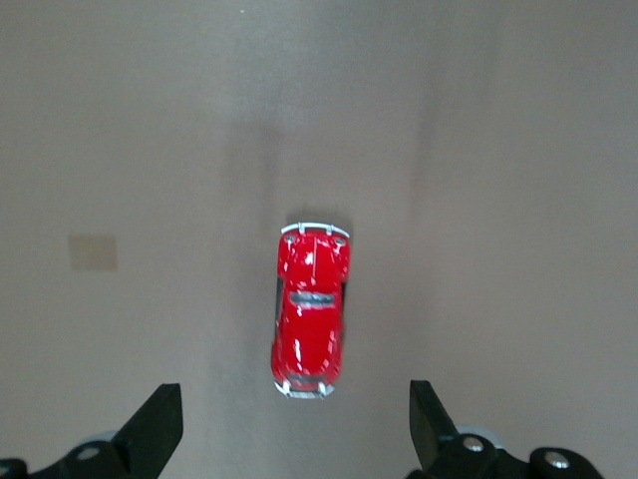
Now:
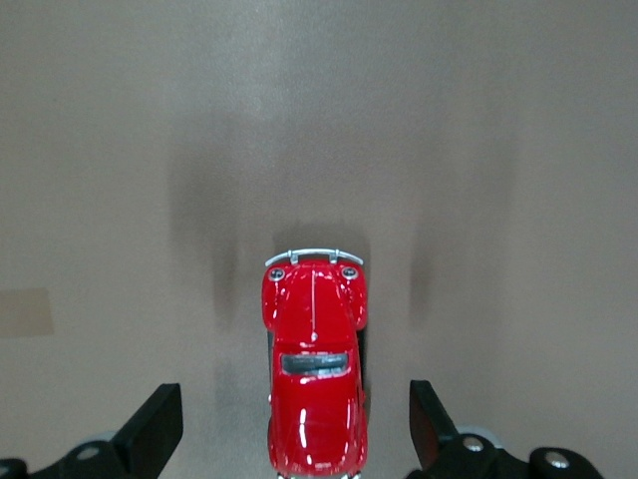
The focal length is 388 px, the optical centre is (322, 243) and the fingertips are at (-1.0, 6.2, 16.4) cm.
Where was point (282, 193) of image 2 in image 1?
[296, 183]
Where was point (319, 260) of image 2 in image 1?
[319, 232]
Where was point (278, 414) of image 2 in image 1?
[282, 334]
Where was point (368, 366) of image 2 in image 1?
[346, 311]
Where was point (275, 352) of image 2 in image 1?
[285, 291]
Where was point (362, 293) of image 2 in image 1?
[347, 257]
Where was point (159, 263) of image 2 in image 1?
[202, 225]
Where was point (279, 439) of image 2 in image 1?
[281, 351]
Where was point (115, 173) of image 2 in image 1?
[177, 157]
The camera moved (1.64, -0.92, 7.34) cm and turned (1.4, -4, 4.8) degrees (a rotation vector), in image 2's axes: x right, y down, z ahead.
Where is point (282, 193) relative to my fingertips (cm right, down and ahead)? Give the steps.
In image 1: (296, 183)
Lens distortion: small
With the camera's turn undone = (296, 183) rotated by (-1.4, 4, -4.8) degrees = (319, 194)
Disparity in x = 319 - 282 = 37 px
Pixels from centre = 319 - 322 = -3 px
Depth = (focal length × move right - pixels from centre × move ahead) / disparity = (388 × 1.64 - (-3) × 7.34) / 37 = (636.32 - (-22.02)) / 37 = 658.34 / 37 = 17.8 cm
Right of the camera = (x - centre x) × depth / focal length = (282 - 322) × 17.8 / 388 = -1.8 cm
Down from the camera = (y - centre y) × depth / focal length = (193 - 243) × 17.8 / 388 = -2.3 cm
From the fingertips = (right, down, depth) - fingertips = (-1.8, -2.3, 17.8) - (-1.0, 6.2, 16.4) = (-0.8, -8.5, 1.4) cm
Would the fingertips close on that exact spot? no
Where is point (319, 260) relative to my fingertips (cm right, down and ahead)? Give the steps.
In image 1: (319, 232)
Lens distortion: small
With the camera's turn undone = (319, 232) rotated by (-1.4, 4, -4.8) degrees = (346, 241)
Disparity in x = 346 - 319 = 27 px
Pixels from centre = 346 - 322 = 24 px
Depth = (focal length × move right - pixels from centre × move ahead) / disparity = (388 × 1.64 - 24 × 7.34) / 27 = (636.32 - 176.16) / 27 = 460.16 / 27 = 17.0 cm
Right of the camera = (x - centre x) × depth / focal length = (319 - 322) × 17.0 / 388 = -0.1 cm
Down from the camera = (y - centre y) × depth / focal length = (260 - 243) × 17.0 / 388 = 0.7 cm
From the fingertips = (right, down, depth) - fingertips = (-0.1, 0.7, 17.0) - (-1.0, 6.2, 16.4) = (0.9, -5.5, 0.6) cm
Would the fingertips close on that exact spot? no
